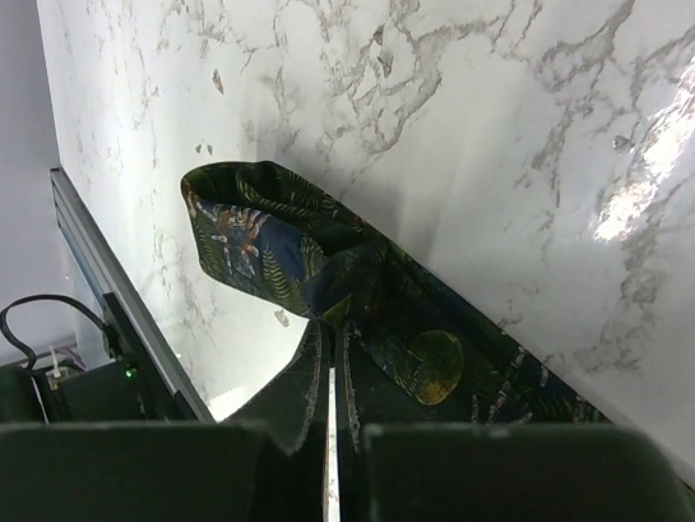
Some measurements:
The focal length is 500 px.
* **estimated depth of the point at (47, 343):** 72.3 cm
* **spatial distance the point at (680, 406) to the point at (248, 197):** 12.9 cm
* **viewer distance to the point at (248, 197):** 16.4 cm
